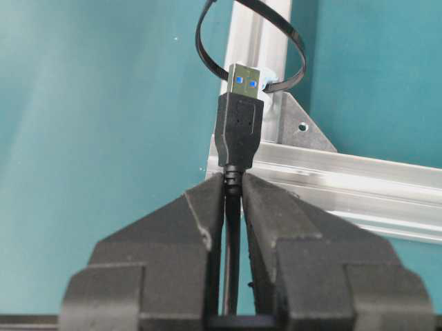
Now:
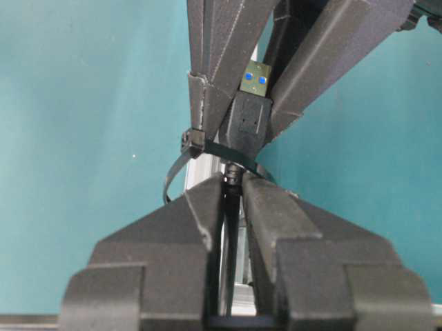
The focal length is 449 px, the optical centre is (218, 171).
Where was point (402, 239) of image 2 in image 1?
[422, 140]
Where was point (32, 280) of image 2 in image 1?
[71, 159]
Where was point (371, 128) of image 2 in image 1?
[395, 38]
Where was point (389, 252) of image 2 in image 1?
on the gripper
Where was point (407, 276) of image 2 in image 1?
on the gripper
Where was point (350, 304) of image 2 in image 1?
on the gripper
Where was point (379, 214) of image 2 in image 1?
[400, 116]
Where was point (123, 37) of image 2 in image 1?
out of view
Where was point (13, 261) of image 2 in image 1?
[54, 142]
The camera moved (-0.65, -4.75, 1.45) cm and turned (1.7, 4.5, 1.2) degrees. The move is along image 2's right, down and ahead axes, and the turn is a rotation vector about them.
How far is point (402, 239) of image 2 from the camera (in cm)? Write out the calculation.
In image 1: (422, 140)
Lens distortion: small
With the camera's turn undone = (422, 140) rotated by (-1.7, -4.5, -1.2) degrees = (380, 150)
Shift in y = 150 - 239 = -89 px
Pixels from centre = 150 - 171 = -21 px
Depth = (focal length · move down - pixels from centre · move ahead) / shift = (449 · (-4.75) - (-21) · 1.45) / (-89) = (-2132.75 - (-30.45)) / (-89) = -2102.3 / (-89) = 23.6 cm
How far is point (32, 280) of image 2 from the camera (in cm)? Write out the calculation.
In image 1: (71, 159)
Lens distortion: small
With the camera's turn undone = (71, 159) rotated by (-1.7, -4.5, -1.2) degrees = (31, 176)
Shift in y = 176 - 280 = -104 px
Pixels from centre = 176 - 171 = 5 px
Depth = (focal length · move down - pixels from centre · move ahead) / shift = (449 · (-4.75) - 5 · 1.45) / (-104) = (-2132.75 - 7.25) / (-104) = -2140 / (-104) = 20.6 cm
